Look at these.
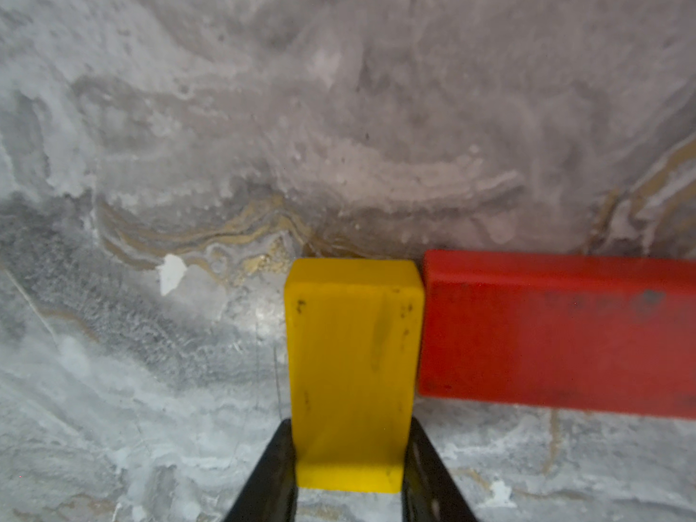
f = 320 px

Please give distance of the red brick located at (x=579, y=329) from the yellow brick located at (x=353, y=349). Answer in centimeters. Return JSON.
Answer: {"answer_cm": 4.6}
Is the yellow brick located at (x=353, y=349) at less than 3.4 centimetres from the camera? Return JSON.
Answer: {"answer": false}
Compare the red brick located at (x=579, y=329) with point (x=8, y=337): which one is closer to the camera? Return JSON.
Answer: {"answer": "red brick located at (x=579, y=329)"}
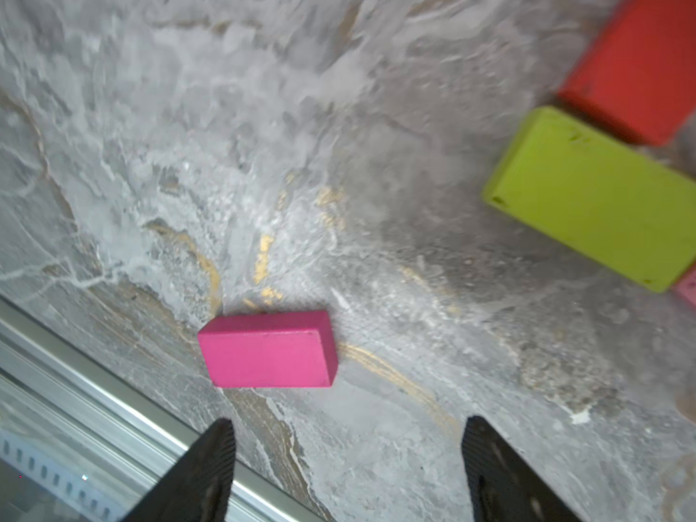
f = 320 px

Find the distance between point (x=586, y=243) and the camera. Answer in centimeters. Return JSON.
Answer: {"answer_cm": 10.0}
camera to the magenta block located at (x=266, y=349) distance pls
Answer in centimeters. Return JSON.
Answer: {"answer_cm": 13.9}
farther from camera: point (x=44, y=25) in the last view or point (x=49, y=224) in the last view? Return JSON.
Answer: {"answer": "point (x=49, y=224) in the last view"}
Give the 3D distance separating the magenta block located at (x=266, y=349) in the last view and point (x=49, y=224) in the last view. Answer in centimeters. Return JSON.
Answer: {"answer_cm": 13.0}
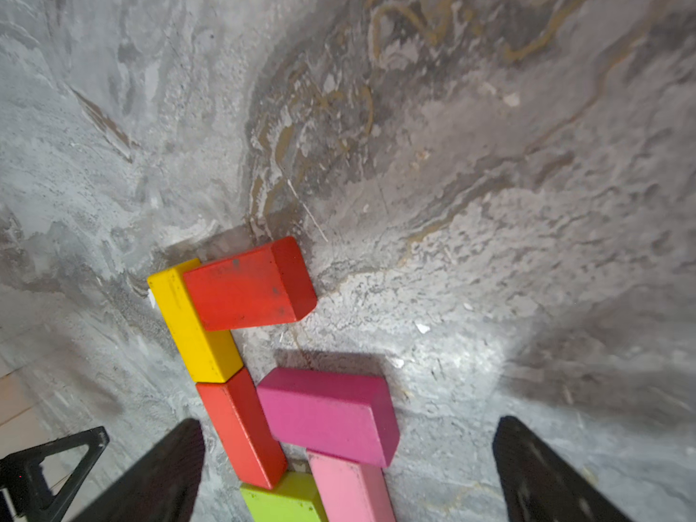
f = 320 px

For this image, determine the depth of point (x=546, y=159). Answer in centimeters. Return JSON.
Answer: {"answer_cm": 8.0}
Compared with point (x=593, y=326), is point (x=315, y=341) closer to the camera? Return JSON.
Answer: {"answer": false}
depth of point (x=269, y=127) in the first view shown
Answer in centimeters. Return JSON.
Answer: {"answer_cm": 7.0}
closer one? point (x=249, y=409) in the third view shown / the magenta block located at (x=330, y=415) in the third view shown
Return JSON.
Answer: {"answer": "magenta block located at (x=330, y=415) in the third view shown"}
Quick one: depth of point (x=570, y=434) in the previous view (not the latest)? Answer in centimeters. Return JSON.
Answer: {"answer_cm": 13.9}
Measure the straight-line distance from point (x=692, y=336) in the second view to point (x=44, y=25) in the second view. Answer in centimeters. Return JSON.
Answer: {"answer_cm": 27.5}
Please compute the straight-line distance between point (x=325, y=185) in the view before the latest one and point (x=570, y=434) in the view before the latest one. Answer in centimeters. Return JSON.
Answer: {"answer_cm": 14.5}
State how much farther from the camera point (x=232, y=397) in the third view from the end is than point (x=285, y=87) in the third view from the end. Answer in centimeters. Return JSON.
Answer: {"answer_cm": 3.6}
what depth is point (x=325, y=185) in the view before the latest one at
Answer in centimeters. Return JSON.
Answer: {"answer_cm": 12.6}
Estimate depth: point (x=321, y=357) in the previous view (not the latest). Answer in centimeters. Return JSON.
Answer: {"answer_cm": 13.5}
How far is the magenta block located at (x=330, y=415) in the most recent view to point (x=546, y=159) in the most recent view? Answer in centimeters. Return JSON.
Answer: {"answer_cm": 11.2}
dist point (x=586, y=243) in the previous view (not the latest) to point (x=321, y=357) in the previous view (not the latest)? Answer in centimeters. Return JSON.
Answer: {"answer_cm": 10.3}
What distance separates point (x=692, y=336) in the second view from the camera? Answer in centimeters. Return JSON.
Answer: {"answer_cm": 11.5}
